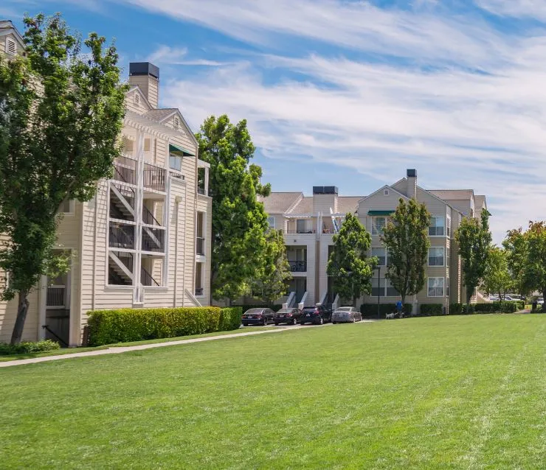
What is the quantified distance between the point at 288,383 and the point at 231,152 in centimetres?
3363

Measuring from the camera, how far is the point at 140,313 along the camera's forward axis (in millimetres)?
32281

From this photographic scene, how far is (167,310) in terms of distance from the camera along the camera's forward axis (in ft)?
114

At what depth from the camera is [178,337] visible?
34906 mm

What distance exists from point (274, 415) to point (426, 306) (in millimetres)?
57603

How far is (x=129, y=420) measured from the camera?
11953mm

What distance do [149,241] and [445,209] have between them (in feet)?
137

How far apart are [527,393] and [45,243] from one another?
1711 centimetres

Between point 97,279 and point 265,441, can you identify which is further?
point 97,279

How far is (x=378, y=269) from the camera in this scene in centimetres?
6575

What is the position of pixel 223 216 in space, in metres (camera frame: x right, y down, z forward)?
(-3.04, -1.12, 47.50)

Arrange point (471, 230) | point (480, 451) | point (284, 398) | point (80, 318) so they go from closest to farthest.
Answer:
point (480, 451), point (284, 398), point (80, 318), point (471, 230)

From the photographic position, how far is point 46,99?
84.6 feet

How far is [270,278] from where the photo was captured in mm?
59438

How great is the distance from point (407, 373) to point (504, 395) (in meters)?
3.75

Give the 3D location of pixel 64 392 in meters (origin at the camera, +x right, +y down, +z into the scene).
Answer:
(-4.13, 3.12, 15.21)

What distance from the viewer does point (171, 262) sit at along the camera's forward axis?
125ft

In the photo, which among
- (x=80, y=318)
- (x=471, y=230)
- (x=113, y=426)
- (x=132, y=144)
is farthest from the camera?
(x=471, y=230)

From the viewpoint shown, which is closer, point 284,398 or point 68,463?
point 68,463

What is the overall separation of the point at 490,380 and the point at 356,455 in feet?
22.8

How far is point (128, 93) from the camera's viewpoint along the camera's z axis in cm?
3644

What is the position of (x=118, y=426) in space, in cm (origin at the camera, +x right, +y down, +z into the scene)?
(-231, 287, 1145)
